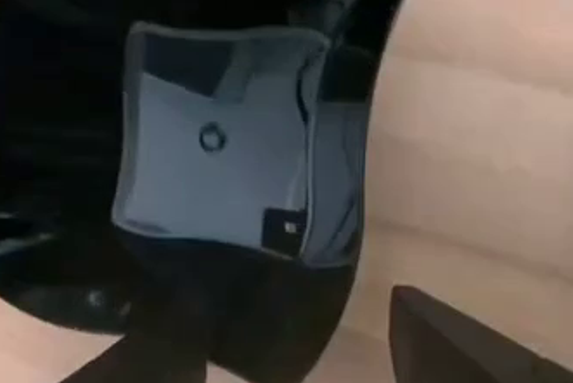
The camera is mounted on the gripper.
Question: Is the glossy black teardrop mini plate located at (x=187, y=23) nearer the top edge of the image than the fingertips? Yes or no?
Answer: Yes.

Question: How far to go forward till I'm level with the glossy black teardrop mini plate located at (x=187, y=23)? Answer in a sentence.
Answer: Measured along the approach axis, the fingertips are short of the glossy black teardrop mini plate located at (x=187, y=23) by 0.037 meters.

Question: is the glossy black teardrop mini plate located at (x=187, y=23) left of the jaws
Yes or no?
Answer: Yes

